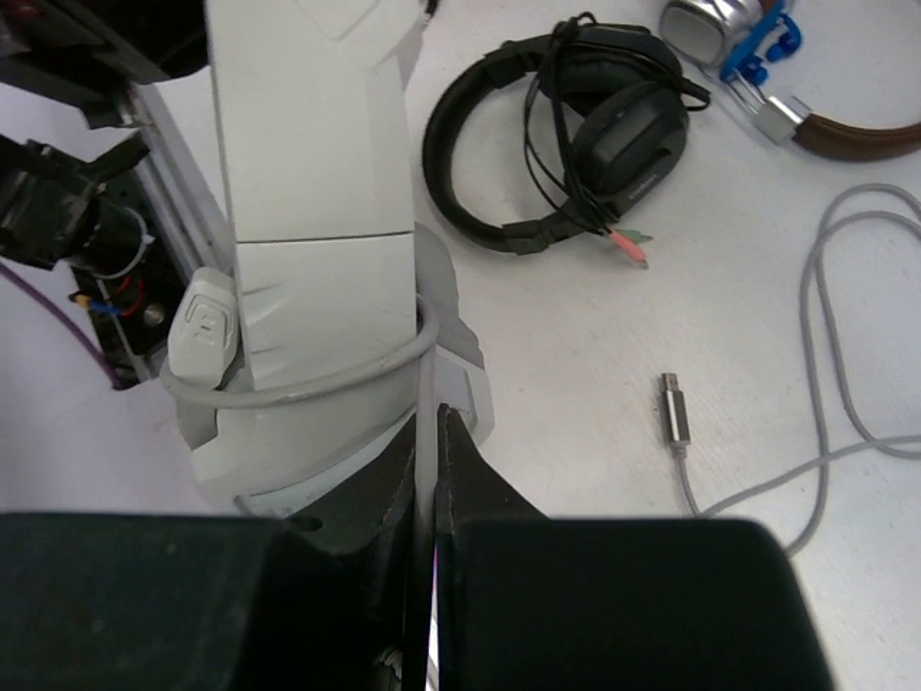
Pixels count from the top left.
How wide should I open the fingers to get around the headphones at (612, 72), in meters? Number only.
0.169
